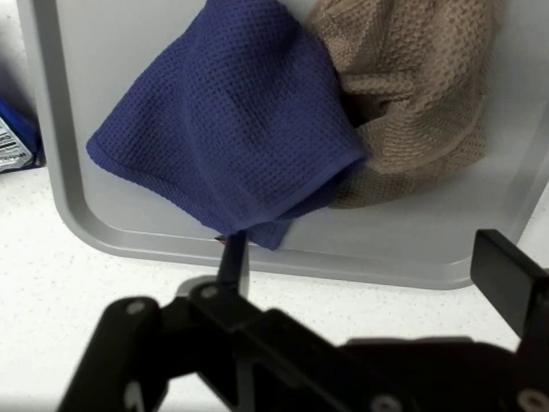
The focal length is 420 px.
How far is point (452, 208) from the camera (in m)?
0.378
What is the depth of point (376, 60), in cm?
27.4
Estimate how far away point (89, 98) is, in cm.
33.6
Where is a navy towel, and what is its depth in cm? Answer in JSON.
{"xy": [226, 132], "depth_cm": 27.7}
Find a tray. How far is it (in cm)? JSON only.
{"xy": [399, 242], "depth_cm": 39.9}
